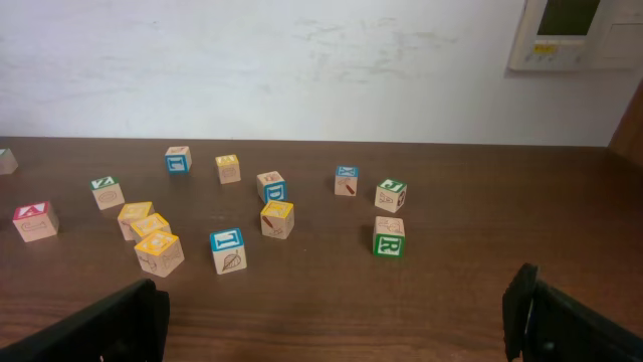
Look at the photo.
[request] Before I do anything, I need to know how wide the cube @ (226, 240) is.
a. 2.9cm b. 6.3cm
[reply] a. 2.9cm
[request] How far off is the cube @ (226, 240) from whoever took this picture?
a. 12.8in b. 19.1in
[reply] a. 12.8in
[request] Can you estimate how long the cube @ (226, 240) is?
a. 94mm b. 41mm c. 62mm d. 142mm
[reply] b. 41mm
